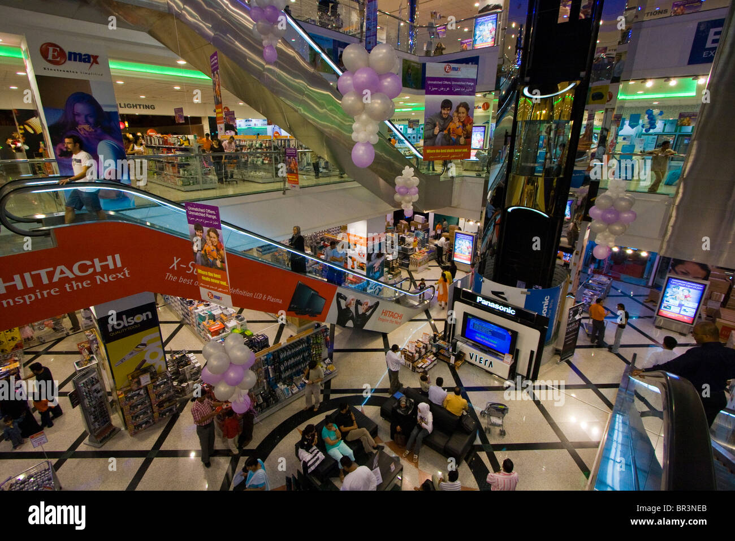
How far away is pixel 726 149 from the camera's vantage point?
7.77 m

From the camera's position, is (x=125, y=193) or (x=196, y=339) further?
(x=196, y=339)

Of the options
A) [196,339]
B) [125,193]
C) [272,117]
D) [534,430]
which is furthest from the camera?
[196,339]

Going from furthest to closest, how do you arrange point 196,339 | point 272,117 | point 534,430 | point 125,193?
point 196,339
point 272,117
point 534,430
point 125,193

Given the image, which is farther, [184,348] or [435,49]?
[435,49]

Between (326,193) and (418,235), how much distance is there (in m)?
8.16

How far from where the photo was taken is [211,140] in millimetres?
9234

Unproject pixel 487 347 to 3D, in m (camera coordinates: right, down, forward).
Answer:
(3.01, 1.92, 8.58)

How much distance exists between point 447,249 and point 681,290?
27.3ft

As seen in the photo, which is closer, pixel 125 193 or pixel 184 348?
pixel 125 193

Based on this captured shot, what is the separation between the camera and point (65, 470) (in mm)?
5723

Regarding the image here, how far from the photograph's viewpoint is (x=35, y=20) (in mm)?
5980

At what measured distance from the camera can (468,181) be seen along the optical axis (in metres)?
12.7

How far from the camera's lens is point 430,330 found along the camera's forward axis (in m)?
10.3

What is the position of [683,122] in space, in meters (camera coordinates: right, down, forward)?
(11.28, -5.27, 12.21)

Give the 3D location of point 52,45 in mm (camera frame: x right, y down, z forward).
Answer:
(-5717, -4076, 6211)

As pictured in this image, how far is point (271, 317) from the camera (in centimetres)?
1123

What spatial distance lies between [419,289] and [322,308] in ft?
16.7

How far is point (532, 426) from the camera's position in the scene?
21.9 feet

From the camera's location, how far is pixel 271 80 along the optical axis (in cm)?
700

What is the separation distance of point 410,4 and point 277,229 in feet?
38.2

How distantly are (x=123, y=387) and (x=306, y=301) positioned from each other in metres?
3.66

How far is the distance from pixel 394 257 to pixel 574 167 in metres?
8.40
